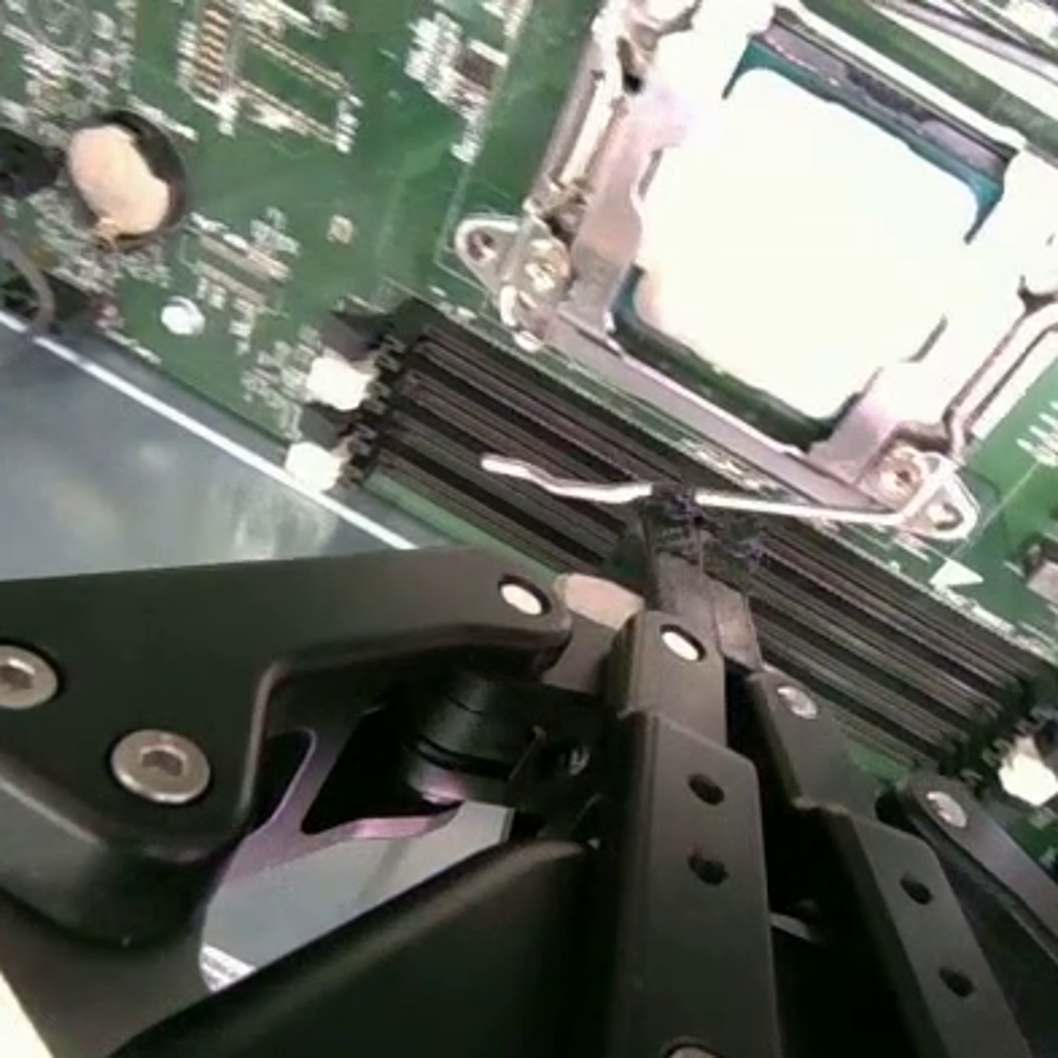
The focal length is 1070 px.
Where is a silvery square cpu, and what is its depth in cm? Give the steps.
Position in the image: (811, 230)
Edge pixels: (665, 164), (930, 330)
Size in pixels = sqrt((930 - 665)**2 + (330 - 164)**2) = 313 px
Actual size ~ 4.7 cm
Depth = focal length * actual size / size in pixels = 1070 * 4.7 / 313 = 16.1 cm
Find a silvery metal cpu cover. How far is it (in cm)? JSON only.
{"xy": [561, 168], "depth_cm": 16.7}
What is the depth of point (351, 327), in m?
0.18
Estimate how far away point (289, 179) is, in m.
0.19
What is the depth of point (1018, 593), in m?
0.19
